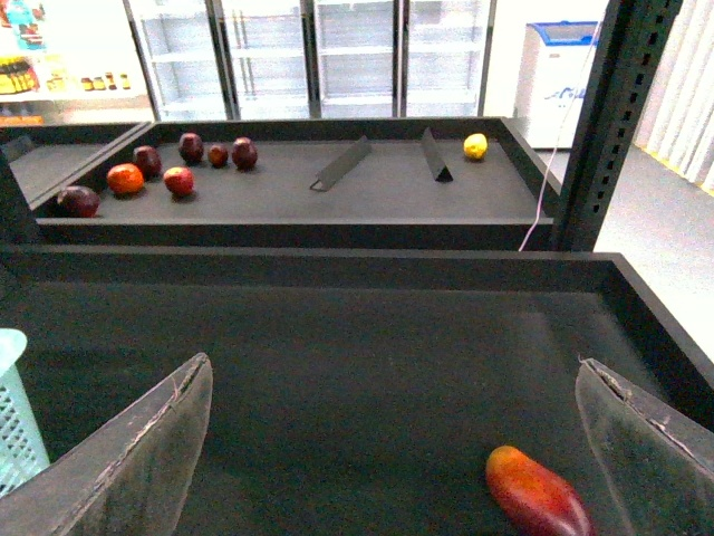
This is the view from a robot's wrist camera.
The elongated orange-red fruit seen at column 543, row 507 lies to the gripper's right.
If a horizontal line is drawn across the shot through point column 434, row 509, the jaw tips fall above it.
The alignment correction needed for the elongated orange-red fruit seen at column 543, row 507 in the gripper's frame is 6.8 in right and 13.4 in down.
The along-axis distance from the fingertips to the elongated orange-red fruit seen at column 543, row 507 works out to 7.1 in.
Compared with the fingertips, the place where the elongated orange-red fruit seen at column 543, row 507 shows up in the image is lower.
